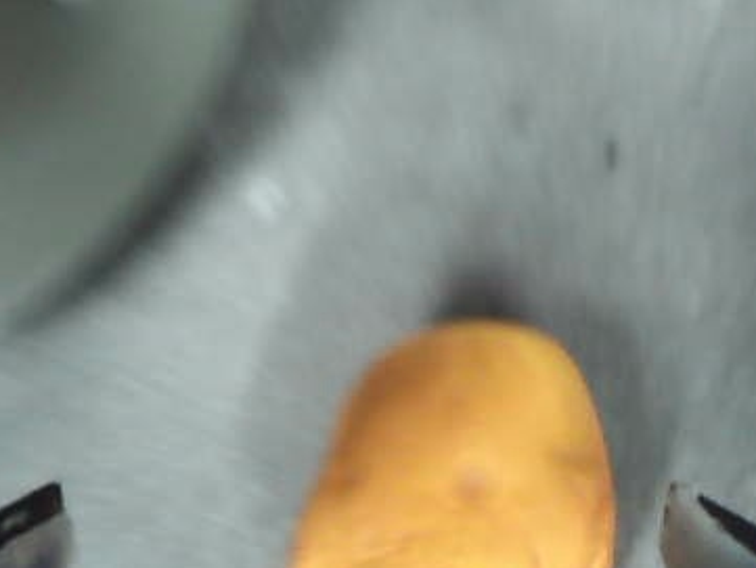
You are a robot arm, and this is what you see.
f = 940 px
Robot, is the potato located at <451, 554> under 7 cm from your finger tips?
Yes

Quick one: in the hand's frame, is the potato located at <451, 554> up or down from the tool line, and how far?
Down 2.5 cm

